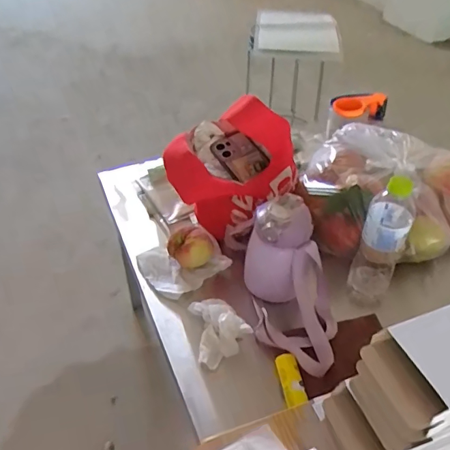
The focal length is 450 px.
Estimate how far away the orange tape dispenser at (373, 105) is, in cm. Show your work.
Edges: (330, 105), (387, 105)
Real span: about 15.2 cm
Span in pixels = 387 - 330 = 57 px
Distance = focal length * real span / span in pixels = 450 * 15.2 / 57 = 120.0 cm
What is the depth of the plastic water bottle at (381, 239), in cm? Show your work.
Edges: (403, 174), (362, 304)
Real span: about 21.7 cm
Span in pixels = sqrt((403 - 362)^2 + (304 - 174)^2) = 136 px
Distance = focal length * real span / span in pixels = 450 * 21.7 / 136 = 71.8 cm
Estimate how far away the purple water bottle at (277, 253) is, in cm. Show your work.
Edges: (291, 193), (266, 301)
Real span: about 18.3 cm
Span in pixels = sqrt((291 - 266)^2 + (301 - 193)^2) = 111 px
Distance = focal length * real span / span in pixels = 450 * 18.3 / 111 = 74.2 cm
